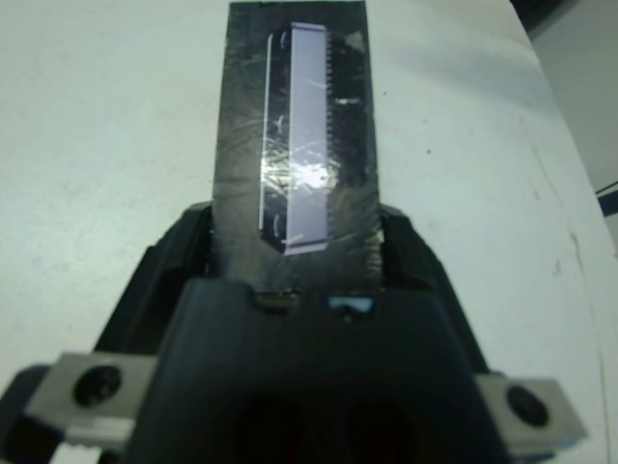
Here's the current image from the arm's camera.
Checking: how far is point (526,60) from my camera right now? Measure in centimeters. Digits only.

27.1

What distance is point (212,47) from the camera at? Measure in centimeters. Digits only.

16.4

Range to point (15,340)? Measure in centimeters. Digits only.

8.9

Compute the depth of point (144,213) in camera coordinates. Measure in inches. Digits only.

4.6

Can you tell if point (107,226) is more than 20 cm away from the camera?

No.

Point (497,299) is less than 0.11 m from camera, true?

No.

